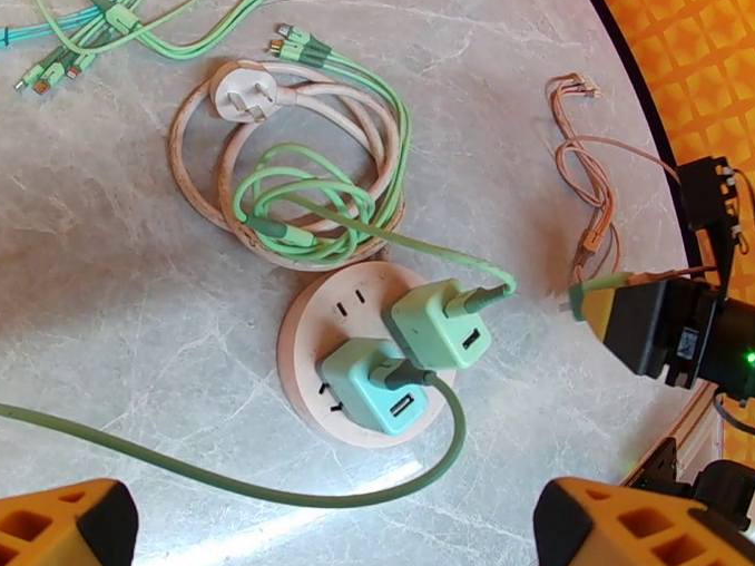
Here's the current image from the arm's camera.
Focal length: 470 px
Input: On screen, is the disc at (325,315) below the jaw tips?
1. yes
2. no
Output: 2
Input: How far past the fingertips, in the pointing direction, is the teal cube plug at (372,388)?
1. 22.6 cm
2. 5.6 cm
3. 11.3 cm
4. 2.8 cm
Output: 3
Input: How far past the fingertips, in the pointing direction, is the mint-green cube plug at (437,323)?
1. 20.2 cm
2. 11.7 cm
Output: 2
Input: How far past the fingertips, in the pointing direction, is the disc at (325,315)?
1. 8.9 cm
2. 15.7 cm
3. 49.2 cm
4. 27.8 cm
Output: 2
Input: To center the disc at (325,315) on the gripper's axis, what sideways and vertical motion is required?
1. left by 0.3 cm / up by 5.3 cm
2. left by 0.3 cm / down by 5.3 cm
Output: 2
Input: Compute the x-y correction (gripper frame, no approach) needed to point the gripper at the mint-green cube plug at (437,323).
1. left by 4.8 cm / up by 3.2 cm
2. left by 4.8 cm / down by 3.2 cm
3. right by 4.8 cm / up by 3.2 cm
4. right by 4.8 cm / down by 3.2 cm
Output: 4
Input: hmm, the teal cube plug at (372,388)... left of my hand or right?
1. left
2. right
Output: 2
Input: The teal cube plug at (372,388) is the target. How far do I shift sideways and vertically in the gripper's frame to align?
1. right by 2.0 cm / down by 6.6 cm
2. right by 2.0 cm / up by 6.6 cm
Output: 1
